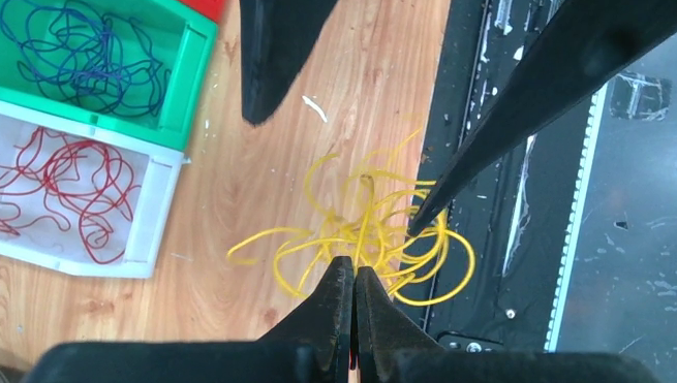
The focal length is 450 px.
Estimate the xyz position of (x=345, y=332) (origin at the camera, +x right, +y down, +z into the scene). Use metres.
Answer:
(0.001, 0.028, 0.087)

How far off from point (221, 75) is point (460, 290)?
0.315 metres

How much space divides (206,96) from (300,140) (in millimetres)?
102

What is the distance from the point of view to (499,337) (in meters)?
0.424

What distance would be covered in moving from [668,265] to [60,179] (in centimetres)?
59.7

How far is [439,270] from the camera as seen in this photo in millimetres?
435

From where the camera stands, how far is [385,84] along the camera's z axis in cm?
44.2

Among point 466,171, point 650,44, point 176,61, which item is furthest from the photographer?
point 176,61

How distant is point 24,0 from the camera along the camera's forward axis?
0.407 meters

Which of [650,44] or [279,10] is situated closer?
[650,44]

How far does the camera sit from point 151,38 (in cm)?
44.5

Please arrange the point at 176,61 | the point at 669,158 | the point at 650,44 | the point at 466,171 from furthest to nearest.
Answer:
the point at 669,158 → the point at 176,61 → the point at 466,171 → the point at 650,44

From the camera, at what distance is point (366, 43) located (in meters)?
0.444

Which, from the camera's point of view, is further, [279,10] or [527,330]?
[527,330]

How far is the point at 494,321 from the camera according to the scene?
1.396ft

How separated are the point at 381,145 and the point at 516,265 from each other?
0.177 m

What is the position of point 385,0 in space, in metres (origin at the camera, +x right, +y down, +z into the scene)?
(0.046, -0.187, 0.445)

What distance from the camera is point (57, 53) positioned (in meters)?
0.435

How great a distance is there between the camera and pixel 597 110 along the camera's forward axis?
432 mm

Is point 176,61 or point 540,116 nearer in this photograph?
point 540,116

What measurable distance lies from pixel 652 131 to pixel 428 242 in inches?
9.75

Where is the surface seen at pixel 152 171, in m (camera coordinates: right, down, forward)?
(-0.163, -0.017, 0.399)

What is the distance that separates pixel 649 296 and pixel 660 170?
0.126m
